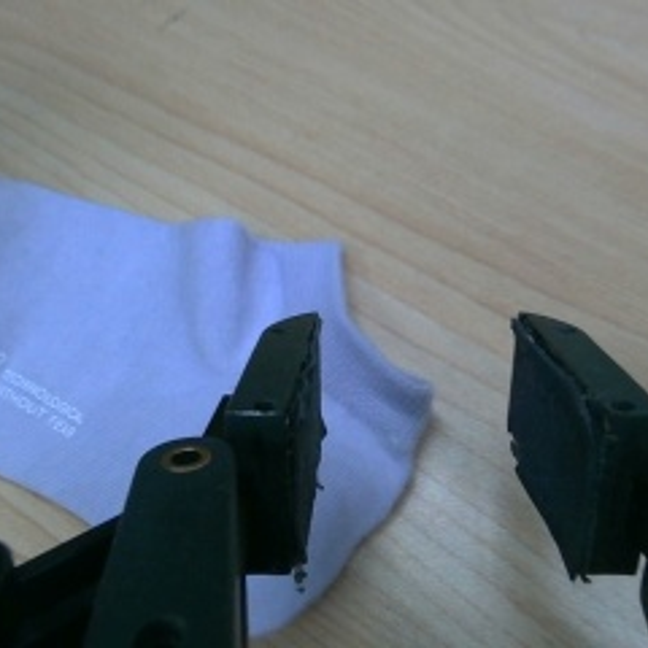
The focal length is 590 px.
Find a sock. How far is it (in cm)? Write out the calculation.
Pixel: (49, 319)
Endpoints: (44, 496), (209, 220)
Size in the image = √((209 - 44)² + (496 - 220)²) = 322 px
True size ≈ 8.0 cm
Depth = focal length × true size / size in the image = 590 × 8.0 / 322 = 14.7 cm
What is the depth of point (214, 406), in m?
0.139
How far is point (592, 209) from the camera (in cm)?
16.2
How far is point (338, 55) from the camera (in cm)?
21.2
